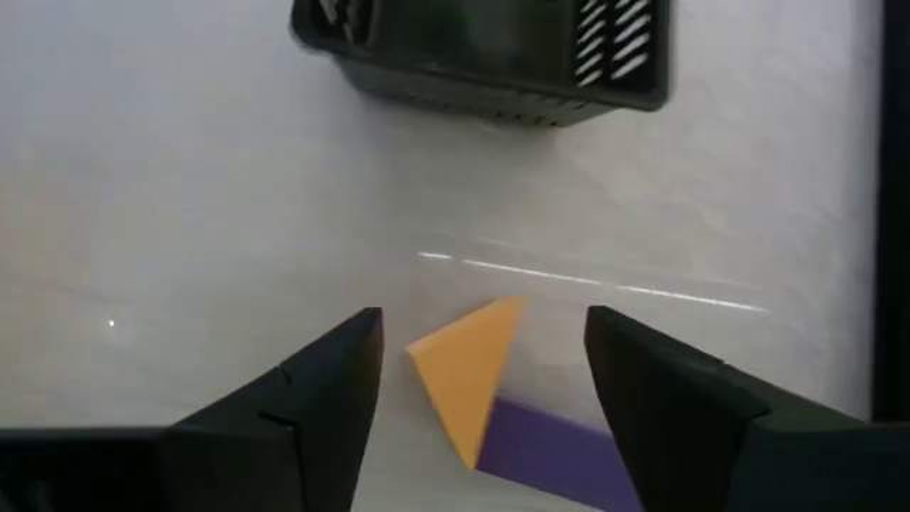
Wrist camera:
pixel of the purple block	558,454
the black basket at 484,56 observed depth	18.7 cm
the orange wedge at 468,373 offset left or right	Left 0.5 cm
